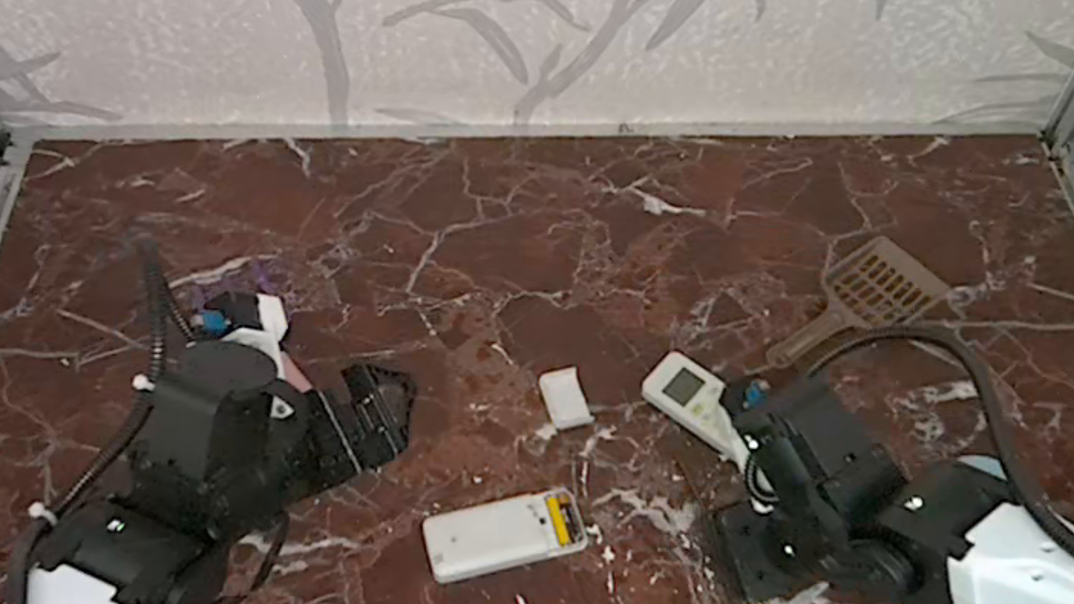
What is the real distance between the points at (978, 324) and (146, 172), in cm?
86.5
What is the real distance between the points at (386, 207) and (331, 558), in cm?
39.0
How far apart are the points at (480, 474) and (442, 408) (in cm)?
7.7
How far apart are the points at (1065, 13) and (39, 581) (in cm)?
111.3
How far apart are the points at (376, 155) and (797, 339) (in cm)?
48.4
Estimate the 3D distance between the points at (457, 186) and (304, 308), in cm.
22.0
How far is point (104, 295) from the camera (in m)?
1.118
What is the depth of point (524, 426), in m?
1.016
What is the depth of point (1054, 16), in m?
1.185
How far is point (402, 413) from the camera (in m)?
0.775
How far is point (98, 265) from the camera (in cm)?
113.8
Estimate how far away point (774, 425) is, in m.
0.691
